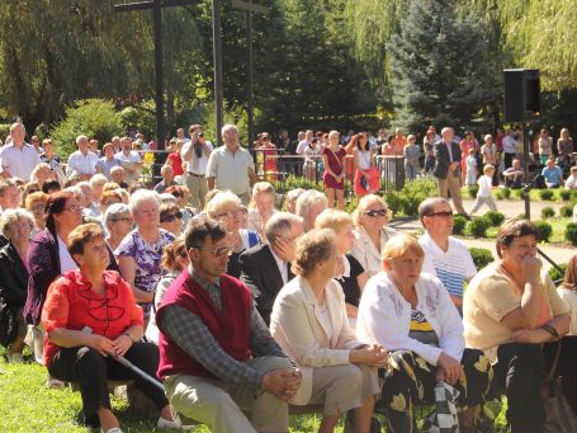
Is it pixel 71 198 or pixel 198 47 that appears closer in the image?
pixel 71 198

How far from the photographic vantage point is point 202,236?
5.65 m

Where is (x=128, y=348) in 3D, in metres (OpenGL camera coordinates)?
(-1.00, -0.82, -6.64)

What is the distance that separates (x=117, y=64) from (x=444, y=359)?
24.5 meters

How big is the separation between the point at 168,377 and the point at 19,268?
2888 millimetres

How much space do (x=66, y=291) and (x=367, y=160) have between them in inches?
540

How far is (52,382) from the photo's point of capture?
292 inches

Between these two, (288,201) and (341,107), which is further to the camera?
(341,107)

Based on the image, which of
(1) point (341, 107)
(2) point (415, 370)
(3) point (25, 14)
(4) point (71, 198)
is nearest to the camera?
(2) point (415, 370)

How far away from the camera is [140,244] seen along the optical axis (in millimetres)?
7825

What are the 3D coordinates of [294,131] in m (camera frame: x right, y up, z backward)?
(0.26, 3.45, -43.55)

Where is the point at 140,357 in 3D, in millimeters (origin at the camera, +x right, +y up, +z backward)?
(-932, -884, -6703)

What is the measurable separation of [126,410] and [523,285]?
266 cm

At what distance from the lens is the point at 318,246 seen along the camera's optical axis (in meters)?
6.05

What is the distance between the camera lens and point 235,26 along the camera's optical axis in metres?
46.4

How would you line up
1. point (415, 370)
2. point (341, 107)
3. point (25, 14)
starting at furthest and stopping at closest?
point (341, 107) > point (25, 14) > point (415, 370)

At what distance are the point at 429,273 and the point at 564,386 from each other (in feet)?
3.78

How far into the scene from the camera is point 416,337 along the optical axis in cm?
636

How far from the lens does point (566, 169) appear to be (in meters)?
29.4

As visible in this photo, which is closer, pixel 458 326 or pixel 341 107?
pixel 458 326

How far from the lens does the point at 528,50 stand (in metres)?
29.2

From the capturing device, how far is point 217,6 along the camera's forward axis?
1394 cm

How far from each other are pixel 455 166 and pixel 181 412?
14.8 m
